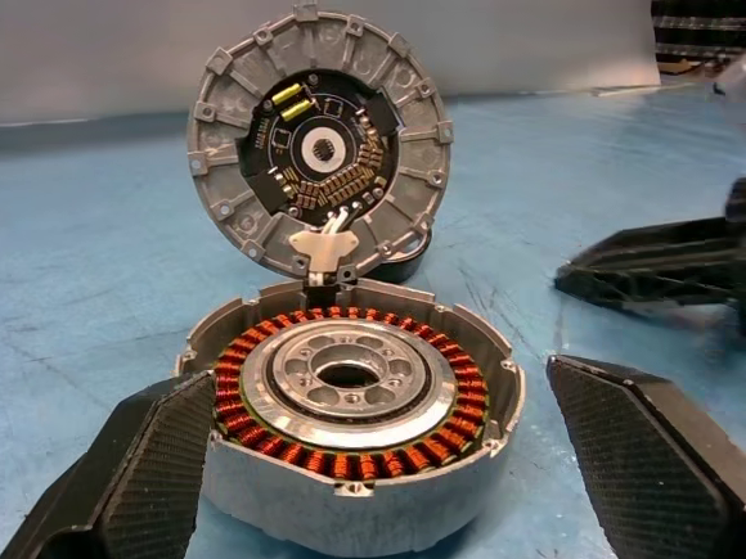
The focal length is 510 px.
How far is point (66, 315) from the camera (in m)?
0.20
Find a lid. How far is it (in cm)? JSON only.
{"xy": [322, 134], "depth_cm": 17.2}
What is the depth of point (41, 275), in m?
0.23
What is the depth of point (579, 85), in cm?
78.4
